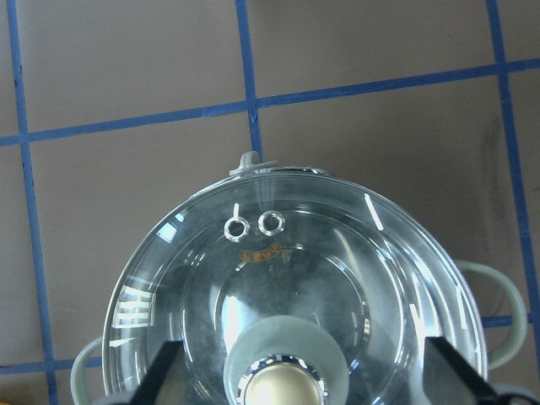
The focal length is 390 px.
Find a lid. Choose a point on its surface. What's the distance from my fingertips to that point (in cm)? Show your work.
Where the fingertips would meet: pixel (301, 346), depth ≈ 16.0 cm
Lid: pixel (282, 267), depth ≈ 32.7 cm
Ahead = object depth − fingertip depth = 32.7 − 16.0 = 16.7 cm
Right of the fingertips ≈ -0.5 cm
Down from the fingertips ≈ -0.3 cm
Straight-line distance = √(ahead² + right² + down²) = √(16.7² + (-0.5)² + (-0.3)²) = 16.7 cm
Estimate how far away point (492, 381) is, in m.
0.365
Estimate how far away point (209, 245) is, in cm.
30.0
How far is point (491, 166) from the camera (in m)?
0.370
